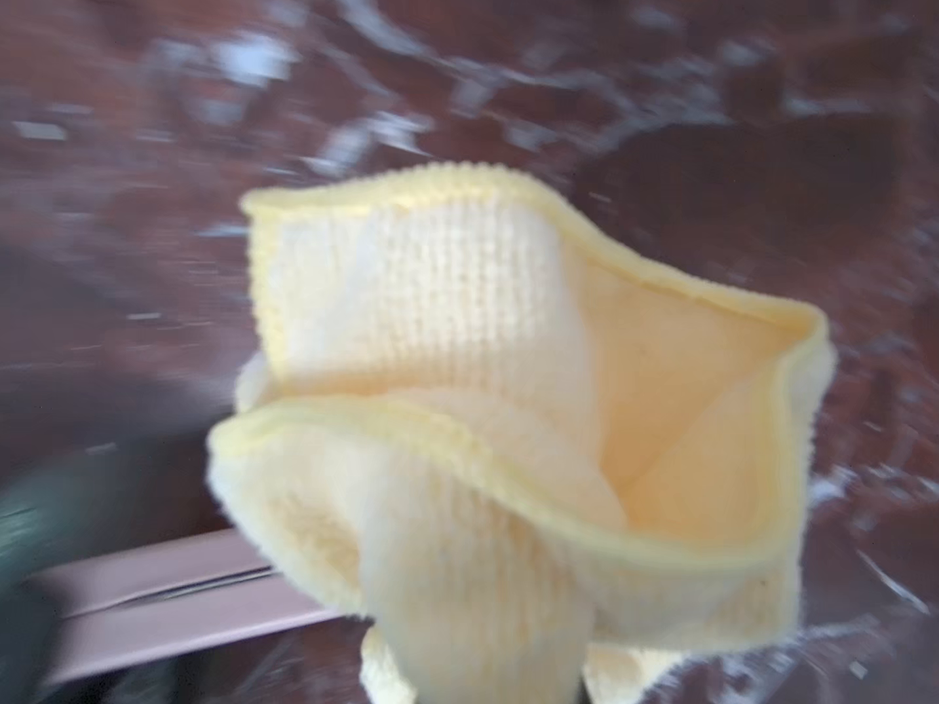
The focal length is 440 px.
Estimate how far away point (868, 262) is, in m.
0.187
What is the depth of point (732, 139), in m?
0.172
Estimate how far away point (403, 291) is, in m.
0.062
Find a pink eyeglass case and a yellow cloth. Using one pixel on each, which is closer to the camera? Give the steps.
Pink eyeglass case: pixel (166, 600), depth ≈ 12.8 cm
Yellow cloth: pixel (441, 333), depth ≈ 6.2 cm
Depths: 6.2 < 12.8
Answer: yellow cloth
